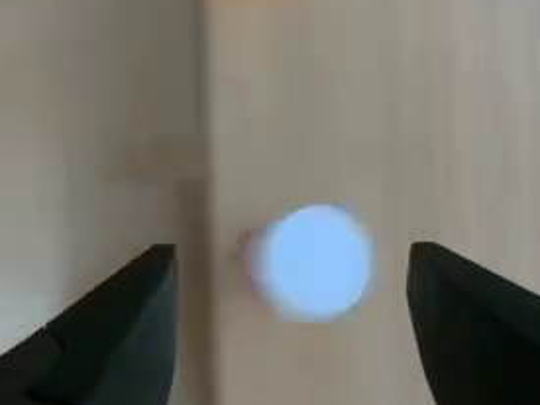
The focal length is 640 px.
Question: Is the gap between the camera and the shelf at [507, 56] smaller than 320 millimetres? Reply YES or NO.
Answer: YES

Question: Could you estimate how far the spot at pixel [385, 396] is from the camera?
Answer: Approx. 216 millimetres

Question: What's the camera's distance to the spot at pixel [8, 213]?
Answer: Approx. 241 millimetres

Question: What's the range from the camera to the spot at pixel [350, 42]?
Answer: Approx. 222 millimetres

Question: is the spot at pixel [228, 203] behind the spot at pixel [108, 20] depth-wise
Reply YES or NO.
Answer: NO

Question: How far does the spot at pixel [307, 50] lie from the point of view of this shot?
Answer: Approx. 219 millimetres

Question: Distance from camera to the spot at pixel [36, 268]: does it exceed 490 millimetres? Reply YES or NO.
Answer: NO

